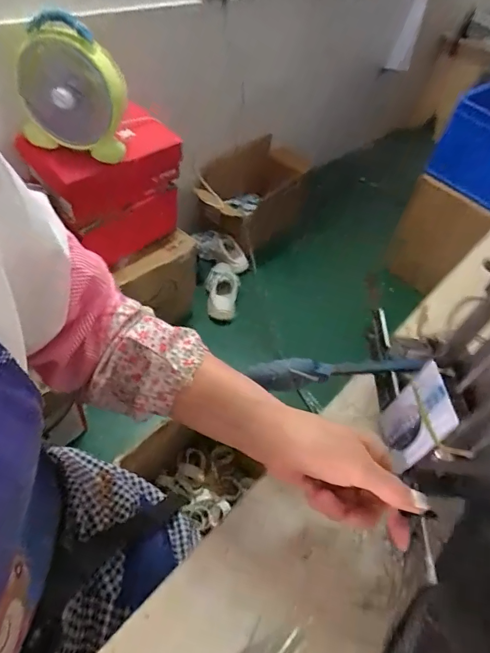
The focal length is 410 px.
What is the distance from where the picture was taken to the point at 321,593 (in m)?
0.351

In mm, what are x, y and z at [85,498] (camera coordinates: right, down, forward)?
(-157, 169, 409)

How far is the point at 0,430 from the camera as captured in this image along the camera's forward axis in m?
0.209

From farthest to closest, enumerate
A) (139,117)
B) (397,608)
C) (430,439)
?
(139,117) > (397,608) > (430,439)

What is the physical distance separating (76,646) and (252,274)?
4.342ft

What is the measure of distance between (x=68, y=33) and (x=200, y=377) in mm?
797

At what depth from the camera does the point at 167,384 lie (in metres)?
0.345

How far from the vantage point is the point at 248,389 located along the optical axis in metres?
0.333

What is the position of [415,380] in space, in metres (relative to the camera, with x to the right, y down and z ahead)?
(0.136, 0.043, 0.328)

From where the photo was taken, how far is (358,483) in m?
0.309

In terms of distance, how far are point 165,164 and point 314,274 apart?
2.409ft

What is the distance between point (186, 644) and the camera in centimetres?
31.7

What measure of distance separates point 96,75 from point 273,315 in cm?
96.4

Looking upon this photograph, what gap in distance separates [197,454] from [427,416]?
799 millimetres

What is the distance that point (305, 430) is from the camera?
317mm

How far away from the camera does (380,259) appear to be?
4.909ft

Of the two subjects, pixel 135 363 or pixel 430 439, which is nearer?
pixel 430 439

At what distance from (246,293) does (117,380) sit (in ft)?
4.083

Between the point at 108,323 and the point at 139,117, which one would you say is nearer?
the point at 108,323

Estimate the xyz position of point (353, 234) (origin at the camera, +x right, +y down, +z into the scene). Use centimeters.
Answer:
(40.1, -34.1, 153.1)

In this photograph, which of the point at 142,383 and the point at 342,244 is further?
the point at 342,244

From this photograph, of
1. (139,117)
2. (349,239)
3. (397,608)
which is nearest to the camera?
(397,608)

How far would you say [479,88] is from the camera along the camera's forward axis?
1.191m
